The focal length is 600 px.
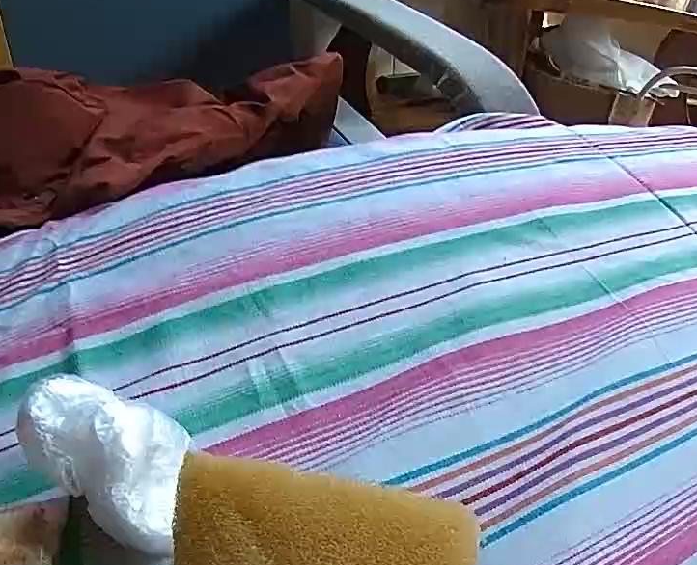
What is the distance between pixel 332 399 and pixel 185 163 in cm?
23.7

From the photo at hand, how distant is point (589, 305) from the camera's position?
25.4 centimetres

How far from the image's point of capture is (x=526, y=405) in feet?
0.69

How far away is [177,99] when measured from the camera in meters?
0.49

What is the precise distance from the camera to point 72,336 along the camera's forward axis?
229mm

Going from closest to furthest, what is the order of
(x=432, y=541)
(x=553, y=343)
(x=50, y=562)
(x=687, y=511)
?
(x=432, y=541) → (x=50, y=562) → (x=687, y=511) → (x=553, y=343)

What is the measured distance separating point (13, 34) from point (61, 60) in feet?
0.26

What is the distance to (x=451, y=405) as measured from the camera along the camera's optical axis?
20.7cm

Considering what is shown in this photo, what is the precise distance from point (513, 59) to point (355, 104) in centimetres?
51.4

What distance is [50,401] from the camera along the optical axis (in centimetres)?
15.5

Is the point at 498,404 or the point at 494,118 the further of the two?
the point at 494,118

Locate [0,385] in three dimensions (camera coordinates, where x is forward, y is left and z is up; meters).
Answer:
(0.210, 0.141, -0.034)

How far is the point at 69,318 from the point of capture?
0.774 ft

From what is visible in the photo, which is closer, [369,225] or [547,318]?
[547,318]

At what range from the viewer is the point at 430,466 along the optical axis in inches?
7.42

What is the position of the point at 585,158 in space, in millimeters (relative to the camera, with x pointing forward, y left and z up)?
(359, -150, 87)

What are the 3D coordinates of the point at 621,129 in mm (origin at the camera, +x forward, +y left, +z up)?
(409, -202, 127)

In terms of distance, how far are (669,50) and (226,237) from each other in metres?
1.00

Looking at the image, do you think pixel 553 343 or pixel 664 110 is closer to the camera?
pixel 553 343

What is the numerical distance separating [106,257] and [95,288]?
2.2cm

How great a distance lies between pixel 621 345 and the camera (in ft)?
0.77

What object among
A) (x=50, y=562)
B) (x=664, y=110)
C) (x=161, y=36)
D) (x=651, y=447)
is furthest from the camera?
(x=664, y=110)

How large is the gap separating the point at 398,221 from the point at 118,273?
133 millimetres
